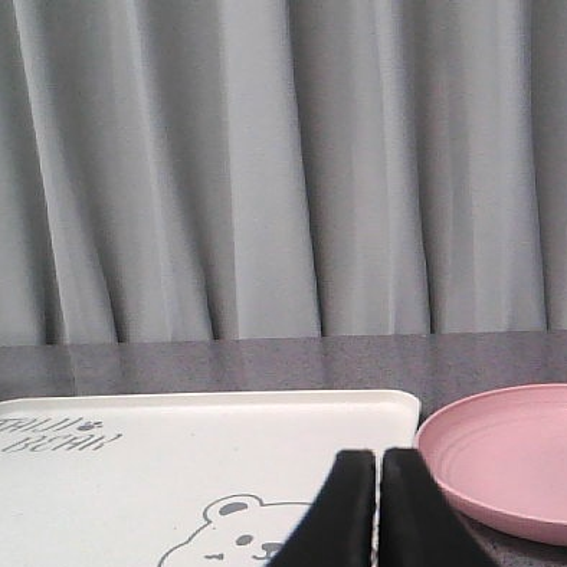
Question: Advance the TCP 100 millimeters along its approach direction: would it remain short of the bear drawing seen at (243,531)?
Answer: yes

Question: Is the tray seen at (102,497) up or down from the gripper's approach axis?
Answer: Shift down.

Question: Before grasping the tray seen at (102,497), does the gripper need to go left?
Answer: yes

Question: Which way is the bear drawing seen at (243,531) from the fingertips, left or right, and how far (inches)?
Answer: Estimate: 2.9 inches to the left.

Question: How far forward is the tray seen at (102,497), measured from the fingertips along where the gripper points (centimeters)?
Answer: 29.5 centimeters from the fingertips.

